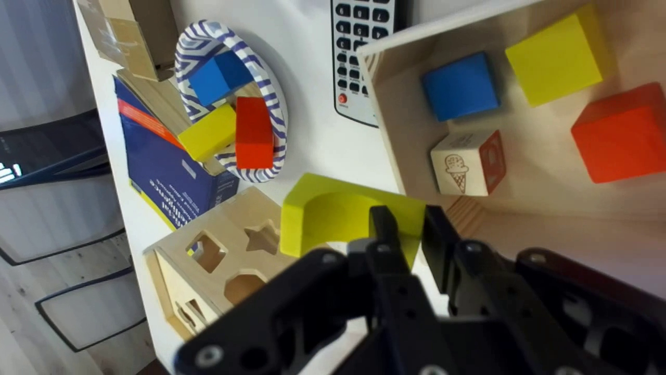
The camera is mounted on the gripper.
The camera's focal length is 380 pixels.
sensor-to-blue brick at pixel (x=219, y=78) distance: 33 centimeters.
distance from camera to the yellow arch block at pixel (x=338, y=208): 18 centimeters.
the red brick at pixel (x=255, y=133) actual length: 6 centimeters.
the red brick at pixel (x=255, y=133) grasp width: 3 centimeters.
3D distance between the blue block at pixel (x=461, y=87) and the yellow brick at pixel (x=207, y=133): 26 centimeters.
